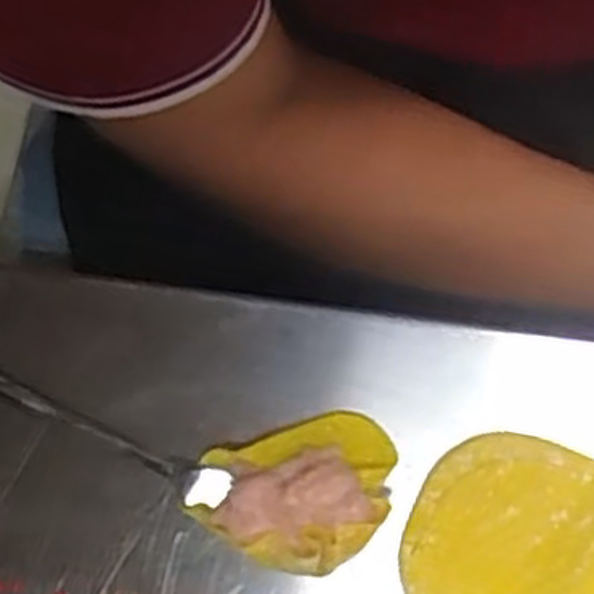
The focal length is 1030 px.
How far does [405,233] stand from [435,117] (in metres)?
0.049

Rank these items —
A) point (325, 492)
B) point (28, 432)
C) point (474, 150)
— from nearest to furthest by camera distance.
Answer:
point (325, 492) < point (28, 432) < point (474, 150)

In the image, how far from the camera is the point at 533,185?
1.403 feet

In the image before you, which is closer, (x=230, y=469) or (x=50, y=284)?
(x=230, y=469)

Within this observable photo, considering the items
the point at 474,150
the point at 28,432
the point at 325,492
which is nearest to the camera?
the point at 325,492

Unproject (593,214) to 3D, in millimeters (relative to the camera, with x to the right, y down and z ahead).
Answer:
(126, -35, 432)

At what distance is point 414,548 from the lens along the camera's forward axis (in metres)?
0.332

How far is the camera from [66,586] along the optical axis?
1.126 feet

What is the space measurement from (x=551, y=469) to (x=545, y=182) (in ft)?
0.473

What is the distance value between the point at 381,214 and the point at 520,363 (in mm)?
83

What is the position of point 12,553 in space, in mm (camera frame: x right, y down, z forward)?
(-93, 84, 346)

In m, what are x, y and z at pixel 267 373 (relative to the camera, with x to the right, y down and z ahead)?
(-0.011, 0.029, 0.400)

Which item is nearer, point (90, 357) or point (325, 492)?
point (325, 492)

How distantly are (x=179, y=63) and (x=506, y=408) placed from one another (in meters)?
0.181

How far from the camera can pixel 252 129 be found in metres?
0.394

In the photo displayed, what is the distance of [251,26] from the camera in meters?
0.366

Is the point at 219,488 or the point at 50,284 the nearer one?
the point at 219,488

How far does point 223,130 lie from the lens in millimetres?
391

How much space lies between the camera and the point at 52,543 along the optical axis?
13.63 inches

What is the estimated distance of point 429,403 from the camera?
404 mm

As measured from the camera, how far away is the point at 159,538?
0.342 meters

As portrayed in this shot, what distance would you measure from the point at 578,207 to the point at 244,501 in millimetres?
203

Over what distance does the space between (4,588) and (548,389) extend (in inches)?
8.29
